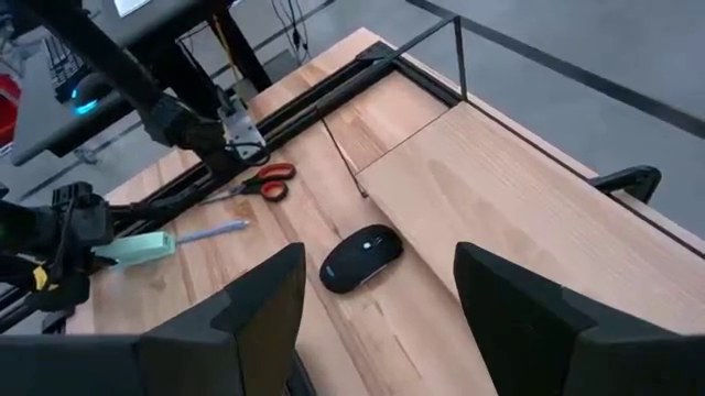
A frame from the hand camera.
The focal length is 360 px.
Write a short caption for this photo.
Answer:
A black mouse and scissors on a wooden worktop, seen between dark gripper fingers.
In a straight line, how far is the pale plank near (497, 188) from the fingertips, in centimeters?
Answer:
36.4
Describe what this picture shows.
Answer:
A wooden work surface seen from a robot's wrist or hand-held gripper holds a black computer mouse, red and black scissors and a blue pen-like item, with a robotic arm on the left gripping a light green object.
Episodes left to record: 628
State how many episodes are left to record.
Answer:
628 episodes
